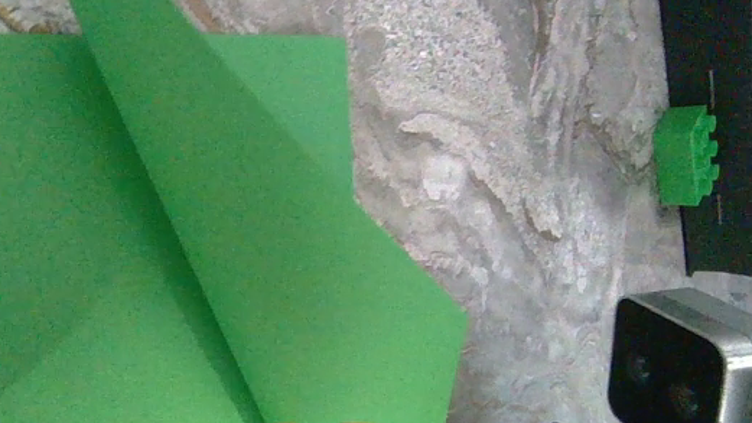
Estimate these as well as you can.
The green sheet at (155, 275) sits 12cm from the camera.
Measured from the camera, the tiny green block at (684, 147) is 31cm away.
